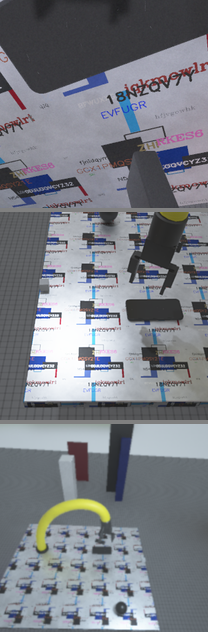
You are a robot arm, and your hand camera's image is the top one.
Who's closer to the camera, the phone at (112, 14) or the point at (58, 182)? The phone at (112, 14)
Find out if the point at (39, 30) is farther than 3.7 in from the camera
Answer yes or no. Yes
How far from the camera would you say the point at (3, 16) is? Give it in inches. Round it. About 6 in
Depth ordering question: the point at (145, 16) in front of the point at (183, 88) relative to the camera? Answer yes or no. Yes
Distance from camera: which is greater, the point at (32, 174) or the point at (131, 54)? The point at (32, 174)
How far apart are the point at (32, 174) and the phone at (112, 14) in real space, point to point? Give it in inches. Round it. About 8 in
